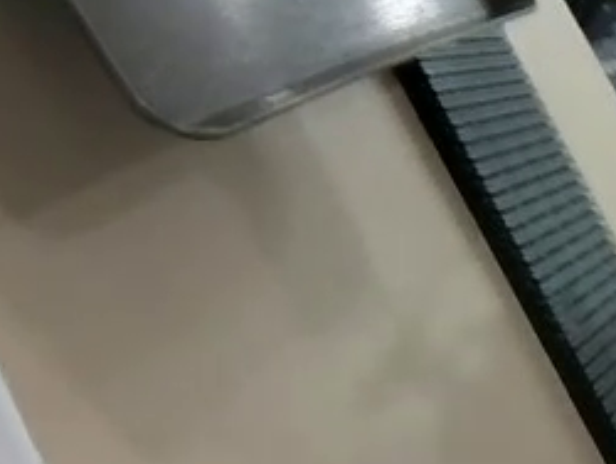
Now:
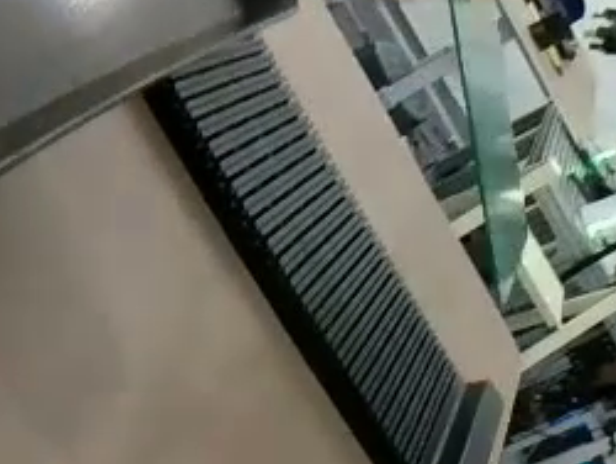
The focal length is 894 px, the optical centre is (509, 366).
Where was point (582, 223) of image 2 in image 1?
out of view
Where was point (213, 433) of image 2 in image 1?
[442, 376]
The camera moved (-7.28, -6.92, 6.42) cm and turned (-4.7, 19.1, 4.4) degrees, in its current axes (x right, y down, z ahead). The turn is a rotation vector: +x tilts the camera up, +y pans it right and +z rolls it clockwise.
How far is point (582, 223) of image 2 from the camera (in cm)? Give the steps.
Match in image 1: out of view, so can't triangulate
Depth by eye ~ 252.5 cm
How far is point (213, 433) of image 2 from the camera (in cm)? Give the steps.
Match in image 1: (442, 376)
Lens distortion: too large to triangulate
Depth by eye ~ 50.3 cm
